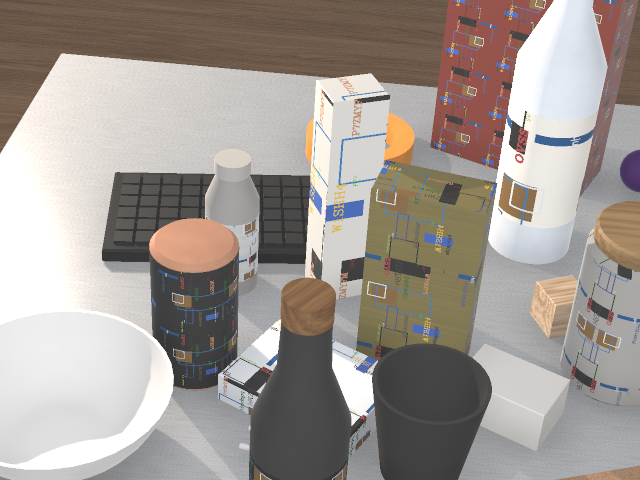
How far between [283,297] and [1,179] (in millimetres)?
585

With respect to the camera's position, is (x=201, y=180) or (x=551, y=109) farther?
(x=201, y=180)

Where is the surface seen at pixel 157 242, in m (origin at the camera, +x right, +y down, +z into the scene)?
(-0.119, 0.002, 0.865)

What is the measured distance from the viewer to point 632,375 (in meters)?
0.90

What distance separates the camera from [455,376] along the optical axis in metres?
0.85

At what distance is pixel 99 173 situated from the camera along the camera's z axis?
116.3 centimetres

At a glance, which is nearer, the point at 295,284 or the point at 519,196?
the point at 295,284

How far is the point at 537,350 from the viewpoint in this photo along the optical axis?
3.209ft

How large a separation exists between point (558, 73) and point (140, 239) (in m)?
0.39

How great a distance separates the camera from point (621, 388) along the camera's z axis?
910mm

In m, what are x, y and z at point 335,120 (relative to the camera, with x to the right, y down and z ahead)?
(0.012, -0.092, 0.911)

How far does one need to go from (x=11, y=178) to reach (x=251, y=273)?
0.952 ft

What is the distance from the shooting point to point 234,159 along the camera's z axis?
37.79 inches

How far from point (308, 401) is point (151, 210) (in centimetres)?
45.8

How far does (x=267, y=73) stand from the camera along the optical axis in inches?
53.31

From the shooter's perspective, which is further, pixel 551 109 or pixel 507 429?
pixel 551 109

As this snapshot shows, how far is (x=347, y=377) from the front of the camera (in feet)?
2.95
